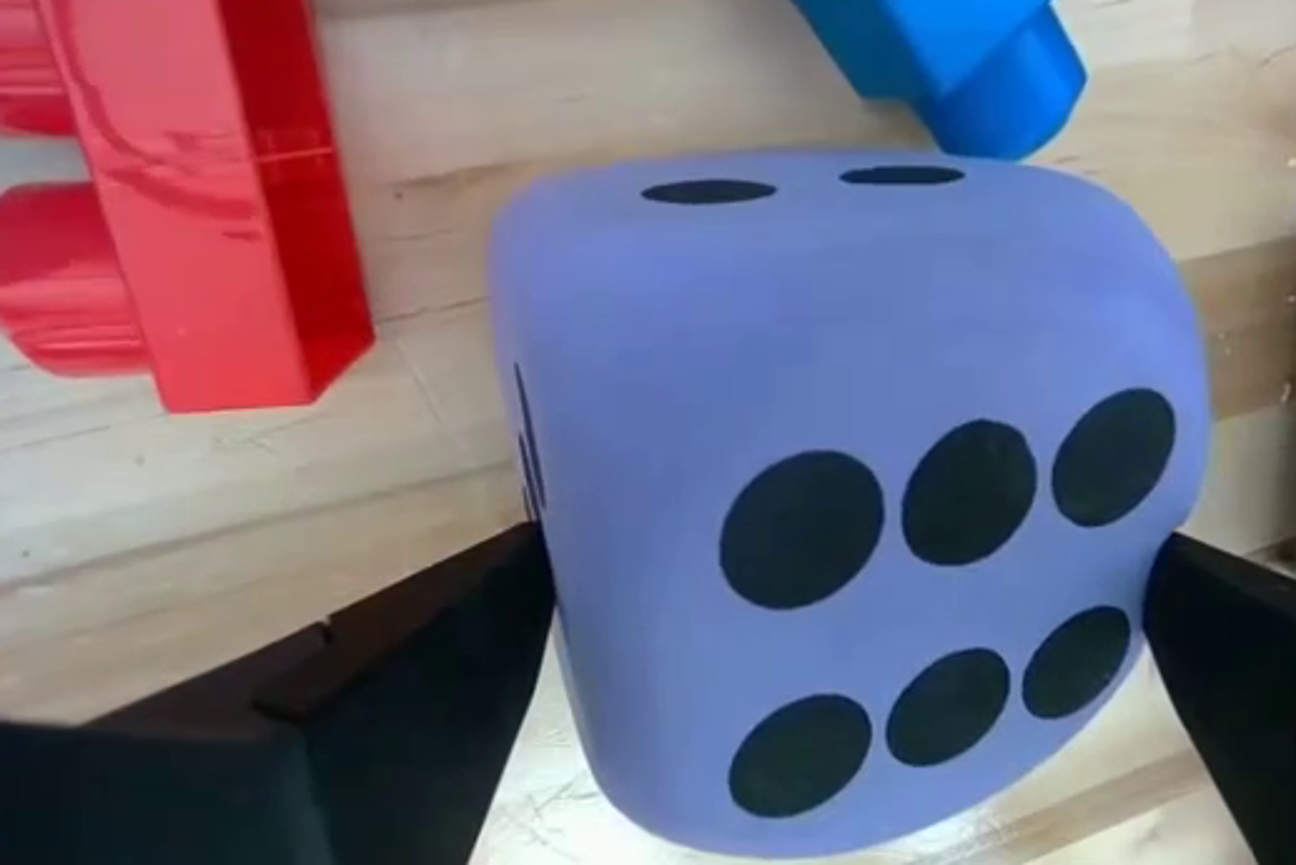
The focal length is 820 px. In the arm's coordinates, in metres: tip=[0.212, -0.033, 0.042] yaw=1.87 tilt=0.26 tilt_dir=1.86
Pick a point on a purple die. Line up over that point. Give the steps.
Purple die: pixel (846, 567)
Spot straight below the gripper: (851, 557)
Offset right in the picture: about -0.009 m
Offset up in the picture: about 0.012 m
Picture right, in the arm's axes = (cos(yaw), sin(yaw)) = (cos(1.87), sin(1.87)) = (-0.295, 0.956)
Picture up, in the arm's axes = (-sin(yaw), cos(yaw)) = (-0.956, -0.295)
Move = offset right * picture right + offset up * picture up = -0.009 * (-0.295, 0.956) + 0.012 * (-0.956, -0.295) = (-0.009, -0.012) m
Goal = tip + move = (0.212, -0.033) + (-0.009, -0.012) = (0.203, -0.045) m
Distance to move = sqrt((-0.009)^2 + (-0.012)^2) = 0.015 m
Lined up before moving (within 0.02 m)? 0.015 < 0.02, so yes
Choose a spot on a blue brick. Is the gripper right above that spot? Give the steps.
Blue brick: pixel (936, 56)
Spot straight below the gripper: (851, 557)
Offset right in the picture: about 0.022 m
Offset up in the picture: about 0.064 m
Picture right, in the arm's axes = (cos(yaw), sin(yaw)) = (cos(1.87), sin(1.87)) = (-0.295, 0.956)
Picture up, in the arm's axes = (-sin(yaw), cos(yaw)) = (-0.956, -0.295)
Move = offset right * picture right + offset up * picture up = 0.022 * (-0.295, 0.956) + 0.064 * (-0.956, -0.295) = (-0.068, 0.002) m
Goal = tip + move = (0.212, -0.033) + (-0.068, 0.002) = (0.144, -0.031) m
Distance to move = sqrt((-0.068)^2 + 0.002^2) = 0.068 m
Lined up (within 0.02 m)? 0.068 >= 0.02, so no
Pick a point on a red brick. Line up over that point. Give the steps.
Red brick: pixel (186, 191)
Spot straight below the gripper: (851, 557)
Offset right in the picture: about -0.078 m
Offset up in the picture: about 0.047 m
Picture right, in the arm's axes = (cos(yaw), sin(yaw)) = (cos(1.87), sin(1.87)) = (-0.295, 0.956)
Picture up, in the arm's axes = (-sin(yaw), cos(yaw)) = (-0.956, -0.295)
Move = offset right * picture right + offset up * picture up = -0.078 * (-0.295, 0.956) + 0.047 * (-0.956, -0.295) = (-0.022, -0.088) m
Goal = tip + move = (0.212, -0.033) + (-0.022, -0.088) = (0.190, -0.121) m
Distance to move = sqrt((-0.022)^2 + (-0.088)^2) = 0.091 m
Lined up before moving (within 0.02 m)? 0.091 >= 0.02, so no
